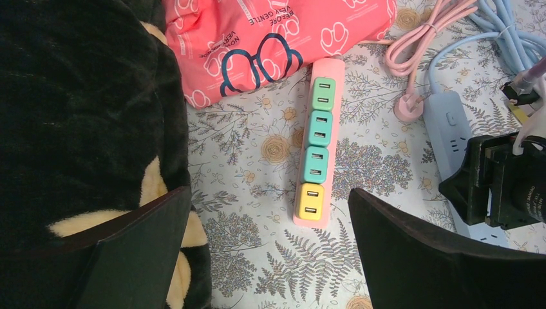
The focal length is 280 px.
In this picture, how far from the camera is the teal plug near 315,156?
31.3 centimetres
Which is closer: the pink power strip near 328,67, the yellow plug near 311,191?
the yellow plug
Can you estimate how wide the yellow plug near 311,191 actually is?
2.7 centimetres
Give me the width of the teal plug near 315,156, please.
2.6 centimetres
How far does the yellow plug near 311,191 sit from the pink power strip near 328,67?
18.0 centimetres
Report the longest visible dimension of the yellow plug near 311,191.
3.9 centimetres
